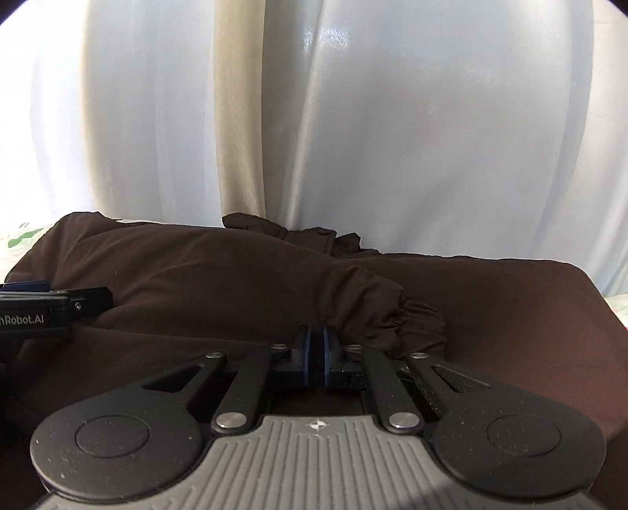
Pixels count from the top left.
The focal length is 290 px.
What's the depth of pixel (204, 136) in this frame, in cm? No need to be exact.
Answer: 28 cm
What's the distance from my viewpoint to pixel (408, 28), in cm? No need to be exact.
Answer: 20 cm
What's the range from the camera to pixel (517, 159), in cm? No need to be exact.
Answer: 26 cm
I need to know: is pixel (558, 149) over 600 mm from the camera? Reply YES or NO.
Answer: NO
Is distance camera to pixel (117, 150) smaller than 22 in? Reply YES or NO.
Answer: YES
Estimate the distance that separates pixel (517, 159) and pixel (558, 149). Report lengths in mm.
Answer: 62 mm
